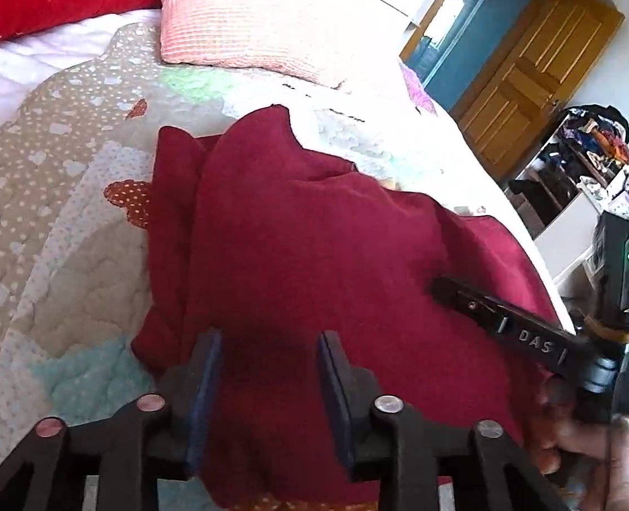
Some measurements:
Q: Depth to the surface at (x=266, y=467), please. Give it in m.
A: Roughly 0.113 m
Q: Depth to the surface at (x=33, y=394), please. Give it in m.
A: Roughly 0.093 m
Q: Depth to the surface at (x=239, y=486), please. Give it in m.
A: Roughly 0.108 m
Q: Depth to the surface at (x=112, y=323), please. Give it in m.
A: Roughly 0.132 m
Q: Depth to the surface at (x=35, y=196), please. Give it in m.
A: Roughly 0.142 m
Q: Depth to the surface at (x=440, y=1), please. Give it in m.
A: Roughly 2.044 m
